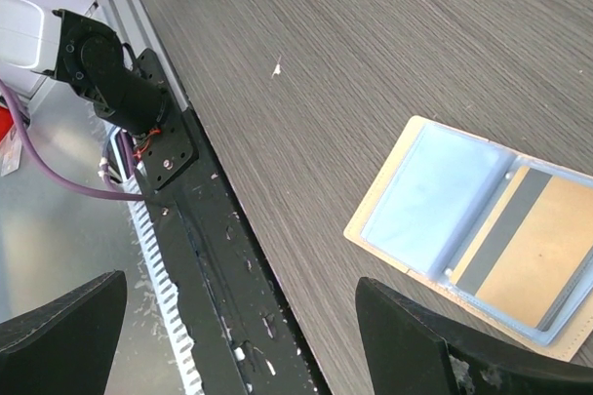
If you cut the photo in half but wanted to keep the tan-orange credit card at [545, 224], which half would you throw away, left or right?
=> left
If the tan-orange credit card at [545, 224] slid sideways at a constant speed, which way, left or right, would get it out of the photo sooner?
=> right
